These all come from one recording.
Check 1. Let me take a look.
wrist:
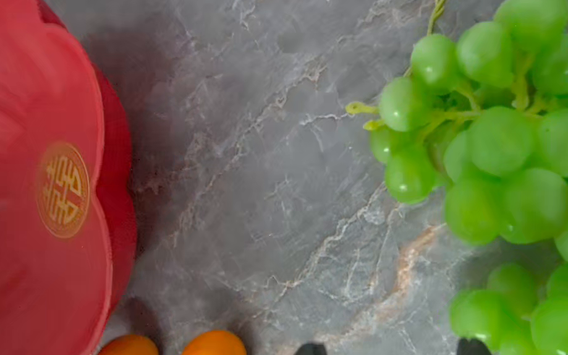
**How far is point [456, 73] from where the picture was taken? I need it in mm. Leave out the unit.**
133

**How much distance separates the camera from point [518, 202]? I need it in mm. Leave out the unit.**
104

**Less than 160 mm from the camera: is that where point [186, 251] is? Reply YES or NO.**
NO

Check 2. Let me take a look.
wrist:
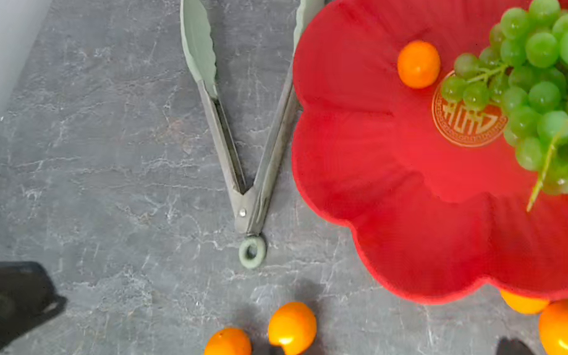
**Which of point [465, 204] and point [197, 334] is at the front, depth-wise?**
point [465, 204]

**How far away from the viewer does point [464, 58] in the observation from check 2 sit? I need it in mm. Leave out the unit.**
269

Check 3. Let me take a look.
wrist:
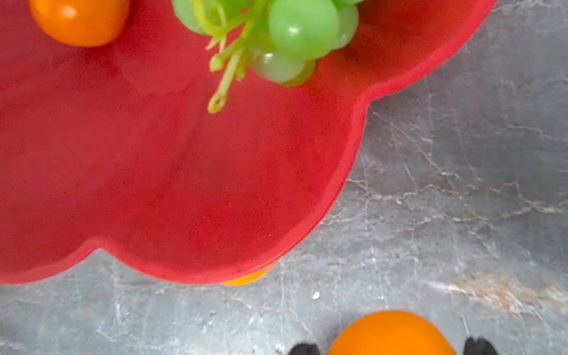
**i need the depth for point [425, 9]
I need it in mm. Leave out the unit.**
109

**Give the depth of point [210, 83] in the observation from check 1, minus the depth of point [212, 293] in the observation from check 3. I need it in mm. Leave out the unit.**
61

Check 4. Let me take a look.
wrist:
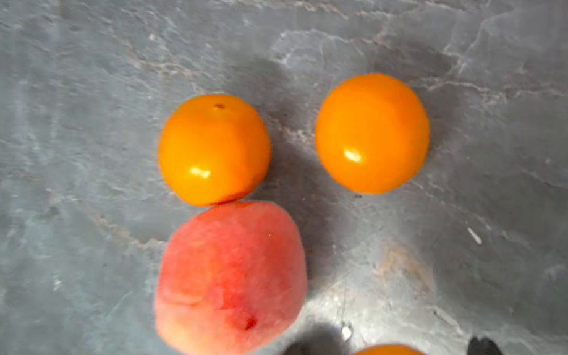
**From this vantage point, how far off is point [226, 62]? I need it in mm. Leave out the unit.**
158

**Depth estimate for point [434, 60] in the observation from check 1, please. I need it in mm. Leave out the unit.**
135

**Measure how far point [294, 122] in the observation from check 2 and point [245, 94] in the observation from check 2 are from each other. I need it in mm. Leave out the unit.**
63

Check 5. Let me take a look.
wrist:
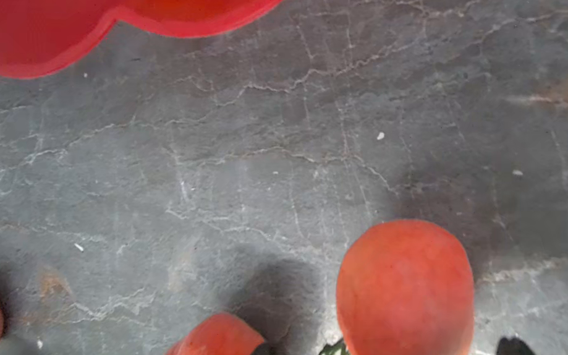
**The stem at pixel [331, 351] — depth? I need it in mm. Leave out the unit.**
161

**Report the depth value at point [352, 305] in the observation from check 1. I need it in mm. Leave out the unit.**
201

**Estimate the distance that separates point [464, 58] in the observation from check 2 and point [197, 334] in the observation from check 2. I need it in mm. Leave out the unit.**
292

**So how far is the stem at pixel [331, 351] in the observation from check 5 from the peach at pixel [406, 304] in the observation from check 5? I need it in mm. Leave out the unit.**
64

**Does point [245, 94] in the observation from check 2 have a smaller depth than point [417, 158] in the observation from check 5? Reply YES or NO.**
NO

